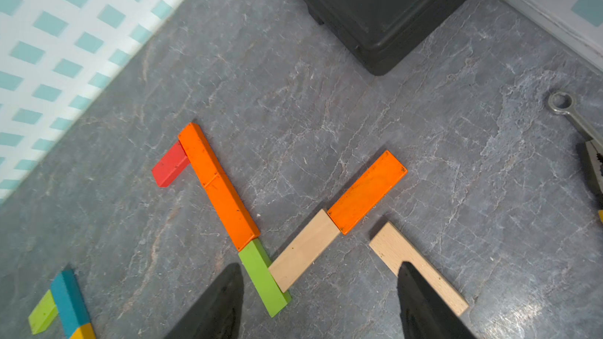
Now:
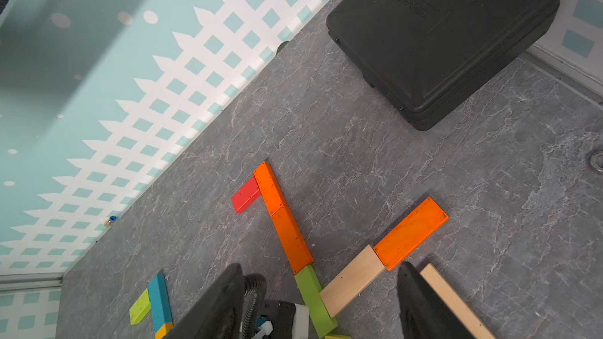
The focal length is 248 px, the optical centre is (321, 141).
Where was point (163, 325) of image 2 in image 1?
[77, 328]
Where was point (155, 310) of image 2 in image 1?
[64, 313]
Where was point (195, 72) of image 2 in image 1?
[77, 4]
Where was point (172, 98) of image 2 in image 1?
[47, 43]
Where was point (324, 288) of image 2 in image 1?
[273, 261]
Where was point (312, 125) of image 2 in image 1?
[249, 75]
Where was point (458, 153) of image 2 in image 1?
[417, 100]
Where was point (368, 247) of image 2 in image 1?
[321, 211]
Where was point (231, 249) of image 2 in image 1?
[158, 230]
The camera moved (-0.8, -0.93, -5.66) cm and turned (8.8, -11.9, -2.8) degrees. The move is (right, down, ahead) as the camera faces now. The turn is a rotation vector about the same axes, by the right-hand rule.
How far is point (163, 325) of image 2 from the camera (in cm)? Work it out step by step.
Match in image 1: (77, 328)
Lens distortion: small, but non-square pixels can throw off triangulation
Estimated depth ≈ 43.7 cm
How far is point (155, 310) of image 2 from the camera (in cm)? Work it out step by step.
Match in image 1: (64, 313)
Lens distortion: small, but non-square pixels can throw off triangulation
Estimated depth ≈ 45.6 cm
